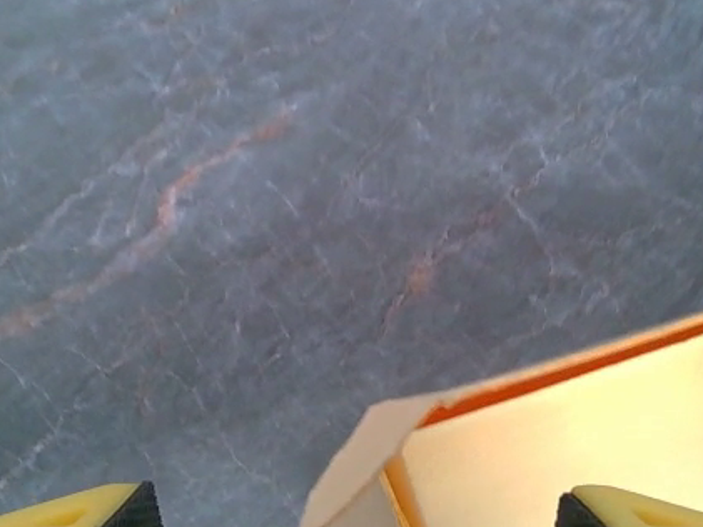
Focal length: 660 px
Prompt: Judge whether the paper box at (625, 431) lies more than 0.3 meters away from the camera.
A. No B. Yes
Response: A

Prompt: Which lies at a shorter distance from the camera: pixel (478, 452) or pixel (308, 145)?
A. pixel (478, 452) B. pixel (308, 145)
Response: A

Prompt: Depth estimate for pixel (94, 147), please.
A. 0.167 meters B. 0.294 meters
Response: B

Prompt: Depth of pixel (568, 449) from the viewer?
A. 0.159 meters B. 0.242 meters
Response: A

